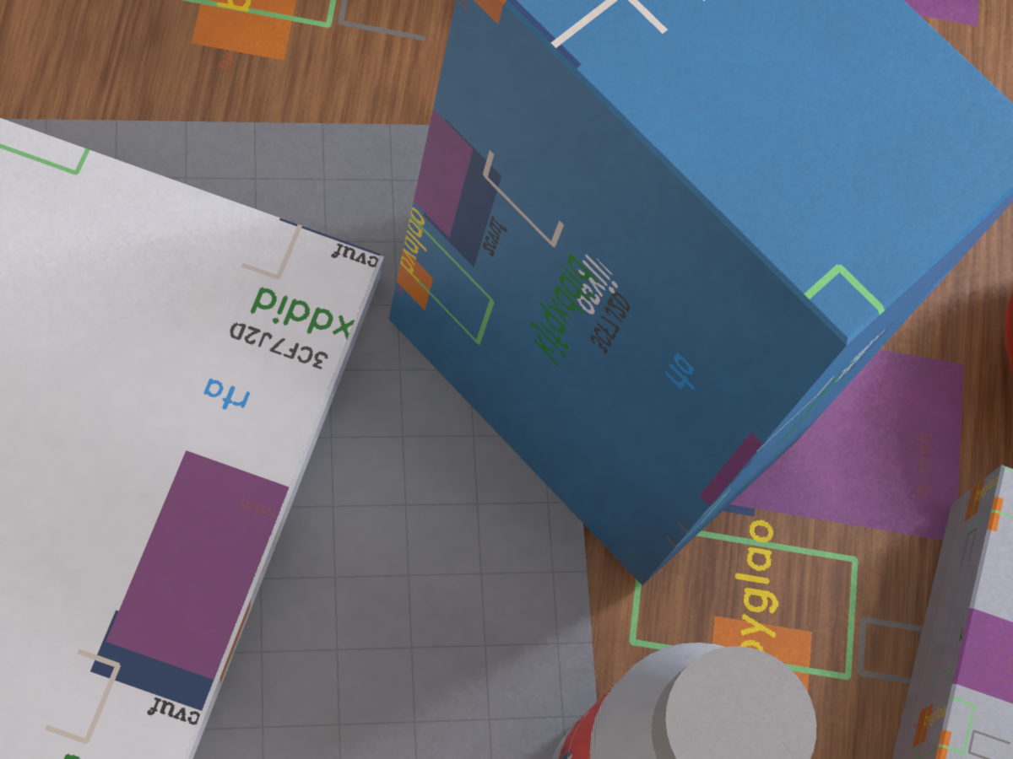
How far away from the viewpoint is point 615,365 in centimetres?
39.1

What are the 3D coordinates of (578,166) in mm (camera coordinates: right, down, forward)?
(14, -40, 345)

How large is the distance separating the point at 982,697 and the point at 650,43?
0.634 ft

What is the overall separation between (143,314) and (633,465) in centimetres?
13.1

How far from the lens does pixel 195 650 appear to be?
432 mm

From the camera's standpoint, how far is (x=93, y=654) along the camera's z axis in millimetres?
428

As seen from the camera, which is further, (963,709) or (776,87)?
(963,709)

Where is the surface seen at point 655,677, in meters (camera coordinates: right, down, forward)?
(0.031, 0.061, 0.378)

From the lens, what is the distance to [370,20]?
51.7 centimetres

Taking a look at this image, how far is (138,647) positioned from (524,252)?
0.437 ft

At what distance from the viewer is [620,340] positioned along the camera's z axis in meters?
0.381

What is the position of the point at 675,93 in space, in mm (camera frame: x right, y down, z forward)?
(30, -50, 324)

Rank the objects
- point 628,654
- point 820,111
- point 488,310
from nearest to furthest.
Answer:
point 820,111 < point 488,310 < point 628,654

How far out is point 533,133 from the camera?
350 millimetres

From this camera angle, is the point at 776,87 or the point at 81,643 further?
the point at 81,643

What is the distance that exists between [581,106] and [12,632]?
0.636ft

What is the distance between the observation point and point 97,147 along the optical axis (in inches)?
19.26

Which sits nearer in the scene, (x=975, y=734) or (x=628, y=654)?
(x=975, y=734)

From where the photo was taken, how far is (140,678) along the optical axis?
42.8cm

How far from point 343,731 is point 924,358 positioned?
18.8 cm

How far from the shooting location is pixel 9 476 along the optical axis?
440 mm

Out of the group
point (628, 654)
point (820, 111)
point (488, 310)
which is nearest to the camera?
point (820, 111)

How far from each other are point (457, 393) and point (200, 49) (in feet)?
0.399
